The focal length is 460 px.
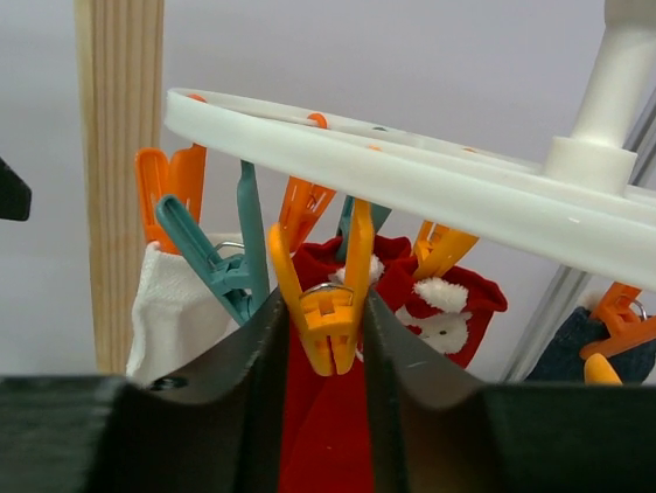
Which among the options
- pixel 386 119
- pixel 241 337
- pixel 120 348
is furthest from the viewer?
pixel 386 119

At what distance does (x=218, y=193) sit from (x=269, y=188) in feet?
0.176

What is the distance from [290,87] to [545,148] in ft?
1.064

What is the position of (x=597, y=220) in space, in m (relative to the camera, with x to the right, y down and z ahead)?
(0.052, -0.005, 0.088)

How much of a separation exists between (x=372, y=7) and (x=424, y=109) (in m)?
0.118

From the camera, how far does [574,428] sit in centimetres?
3.2

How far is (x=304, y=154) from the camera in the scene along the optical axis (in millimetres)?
116

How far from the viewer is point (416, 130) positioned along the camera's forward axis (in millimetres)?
504

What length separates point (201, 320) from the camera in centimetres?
18.7

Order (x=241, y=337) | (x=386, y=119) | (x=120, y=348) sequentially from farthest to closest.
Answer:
1. (x=386, y=119)
2. (x=120, y=348)
3. (x=241, y=337)

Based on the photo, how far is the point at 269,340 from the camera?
3.92 inches

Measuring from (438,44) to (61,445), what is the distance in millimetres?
499

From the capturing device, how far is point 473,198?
99 mm

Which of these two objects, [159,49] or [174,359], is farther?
[159,49]

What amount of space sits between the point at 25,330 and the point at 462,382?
595 millimetres

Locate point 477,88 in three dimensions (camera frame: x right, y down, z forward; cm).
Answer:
(16.4, -17.3, 49.4)

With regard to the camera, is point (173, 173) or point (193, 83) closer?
point (173, 173)

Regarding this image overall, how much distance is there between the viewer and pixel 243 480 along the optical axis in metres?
0.069

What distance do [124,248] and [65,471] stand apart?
1.045 ft

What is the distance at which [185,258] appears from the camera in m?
0.159

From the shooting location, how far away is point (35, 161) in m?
0.434

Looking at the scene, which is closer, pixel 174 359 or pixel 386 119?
pixel 174 359

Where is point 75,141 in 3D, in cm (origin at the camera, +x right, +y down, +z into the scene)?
(-24.1, -10.0, 43.3)
